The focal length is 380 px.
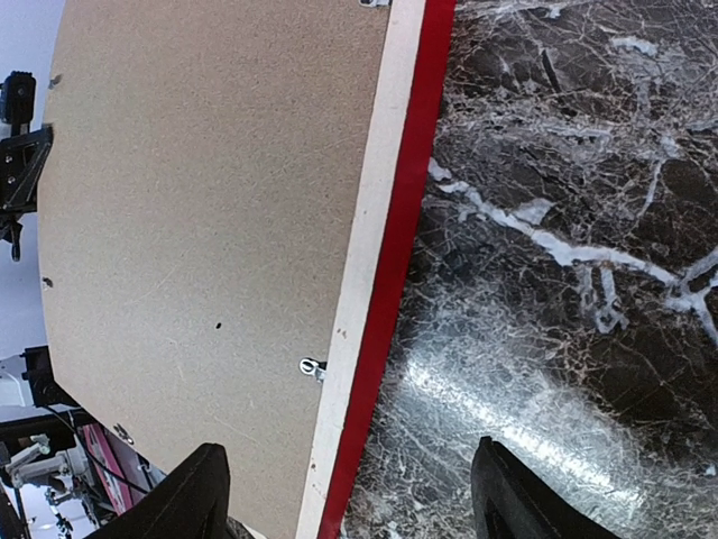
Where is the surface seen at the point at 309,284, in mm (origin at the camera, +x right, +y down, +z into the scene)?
(-17, 6, 164)

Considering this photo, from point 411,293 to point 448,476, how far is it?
0.080 metres

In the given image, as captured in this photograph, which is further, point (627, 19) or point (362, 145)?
point (362, 145)

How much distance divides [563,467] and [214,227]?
185 mm

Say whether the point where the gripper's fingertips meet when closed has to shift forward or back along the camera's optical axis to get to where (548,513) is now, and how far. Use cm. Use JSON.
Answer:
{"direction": "back", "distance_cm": 3.8}

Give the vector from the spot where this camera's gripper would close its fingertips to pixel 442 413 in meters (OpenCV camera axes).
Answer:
(0.037, 0.005, 0.050)

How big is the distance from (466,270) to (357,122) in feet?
0.230

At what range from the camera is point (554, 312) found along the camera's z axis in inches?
4.45

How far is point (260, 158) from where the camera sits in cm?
16.6

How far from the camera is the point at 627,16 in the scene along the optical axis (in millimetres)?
82

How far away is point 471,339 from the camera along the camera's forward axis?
13.4cm

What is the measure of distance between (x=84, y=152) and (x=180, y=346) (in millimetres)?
161

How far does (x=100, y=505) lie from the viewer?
8.402 feet

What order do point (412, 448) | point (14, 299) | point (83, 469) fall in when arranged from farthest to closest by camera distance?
point (83, 469)
point (14, 299)
point (412, 448)

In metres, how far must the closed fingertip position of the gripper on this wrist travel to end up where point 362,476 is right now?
0.098

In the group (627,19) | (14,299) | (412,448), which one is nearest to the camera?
(627,19)

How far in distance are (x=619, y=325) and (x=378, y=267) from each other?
0.089 metres

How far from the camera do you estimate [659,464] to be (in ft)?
0.281

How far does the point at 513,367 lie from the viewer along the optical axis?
0.124 metres

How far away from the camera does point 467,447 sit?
137mm

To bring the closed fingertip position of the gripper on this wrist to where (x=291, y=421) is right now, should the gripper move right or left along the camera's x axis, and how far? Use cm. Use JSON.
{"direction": "left", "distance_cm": 2.9}

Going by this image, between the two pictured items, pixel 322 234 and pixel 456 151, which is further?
pixel 322 234

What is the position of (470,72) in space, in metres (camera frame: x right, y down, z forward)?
(0.045, -0.074, 0.126)

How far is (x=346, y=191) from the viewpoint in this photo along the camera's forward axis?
0.491 ft

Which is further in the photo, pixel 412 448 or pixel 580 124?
pixel 412 448

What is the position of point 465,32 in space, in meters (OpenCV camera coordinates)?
(0.045, -0.092, 0.124)

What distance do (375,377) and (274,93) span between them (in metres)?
0.134
